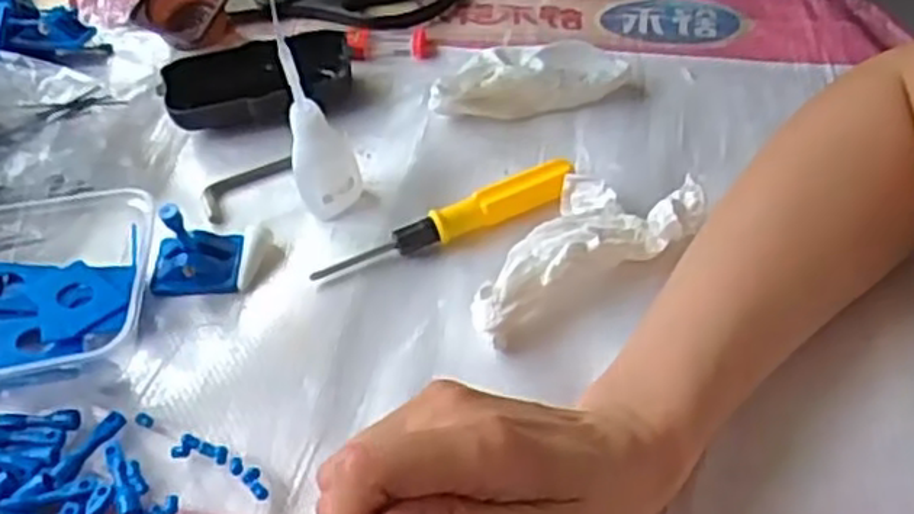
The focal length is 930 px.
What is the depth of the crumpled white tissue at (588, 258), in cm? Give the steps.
Edge pixels: (472, 323), (700, 184)
Physical size across the line of sight: about 12.9 cm
Apparent size = sqrt((700 - 472)^2 + (323 - 184)^2) = 267 px
Depth = focal length * physical size / apparent size = 930 * 12.9 / 267 = 44.9 cm
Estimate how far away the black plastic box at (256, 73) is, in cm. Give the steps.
Edge pixels: (163, 99), (350, 67)
Physical size across the line of sight: about 11.2 cm
Apparent size = sqrt((350 - 163)^2 + (99 - 67)^2) = 190 px
Depth = focal length * physical size / apparent size = 930 * 11.2 / 190 = 54.8 cm
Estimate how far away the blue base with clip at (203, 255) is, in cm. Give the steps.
Edge pixels: (158, 249), (243, 249)
Physical size across the line of sight: about 4.1 cm
Apparent size = 243 - 158 = 85 px
Depth = focal length * physical size / apparent size = 930 * 4.1 / 85 = 44.9 cm
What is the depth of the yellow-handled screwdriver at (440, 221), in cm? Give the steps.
Edge pixels: (310, 278), (572, 169)
Physical size across the line of sight: about 14.3 cm
Apparent size = sqrt((572 - 310)^2 + (278 - 169)^2) = 284 px
Depth = focal length * physical size / apparent size = 930 * 14.3 / 284 = 46.8 cm
